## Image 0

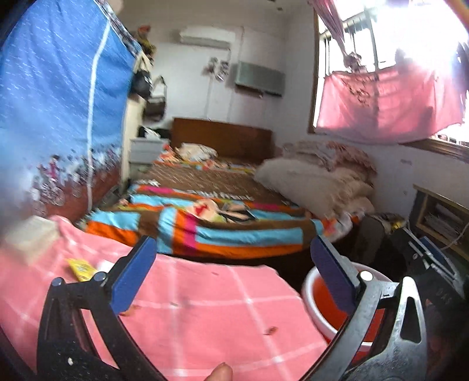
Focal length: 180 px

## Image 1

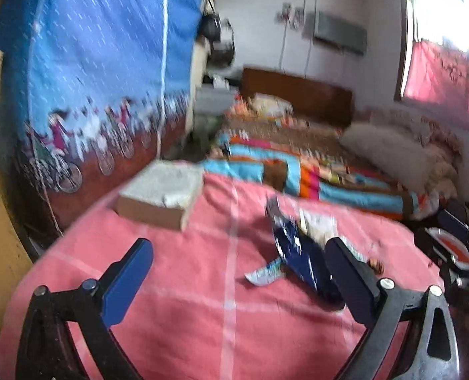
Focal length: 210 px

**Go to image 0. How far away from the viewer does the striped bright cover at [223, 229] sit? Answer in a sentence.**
From the lens, the striped bright cover at [223, 229] is about 0.587 meters away.

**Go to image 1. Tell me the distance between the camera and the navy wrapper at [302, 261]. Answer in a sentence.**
The depth of the navy wrapper at [302, 261] is 0.189 meters.

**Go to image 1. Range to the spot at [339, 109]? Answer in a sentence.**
The z-distance from the camera to the spot at [339, 109] is 2.191 meters.

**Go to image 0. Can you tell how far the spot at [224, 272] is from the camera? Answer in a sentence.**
The depth of the spot at [224, 272] is 0.276 meters.

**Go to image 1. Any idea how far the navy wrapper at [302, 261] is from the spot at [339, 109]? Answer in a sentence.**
In the real scene, the navy wrapper at [302, 261] and the spot at [339, 109] are separated by 2.605 meters, point to point.

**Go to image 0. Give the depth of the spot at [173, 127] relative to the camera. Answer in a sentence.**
The camera is separated from the spot at [173, 127] by 2.203 meters.

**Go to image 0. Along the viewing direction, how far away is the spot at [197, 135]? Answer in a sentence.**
From the lens, the spot at [197, 135] is about 2.286 meters away.

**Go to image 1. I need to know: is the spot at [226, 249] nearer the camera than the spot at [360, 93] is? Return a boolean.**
True

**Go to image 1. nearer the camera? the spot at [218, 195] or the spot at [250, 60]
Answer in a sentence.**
When the spot at [218, 195] and the spot at [250, 60] are compared by distance to the camera, the closer is the spot at [218, 195].

